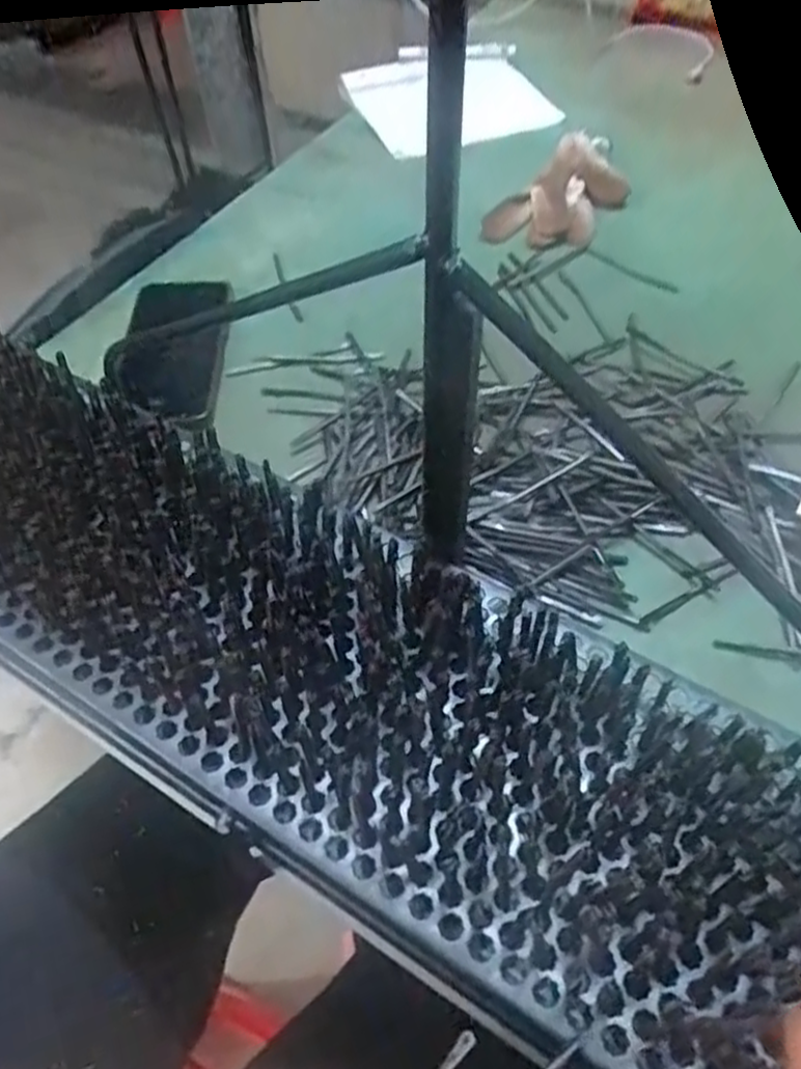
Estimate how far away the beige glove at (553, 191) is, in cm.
68.5
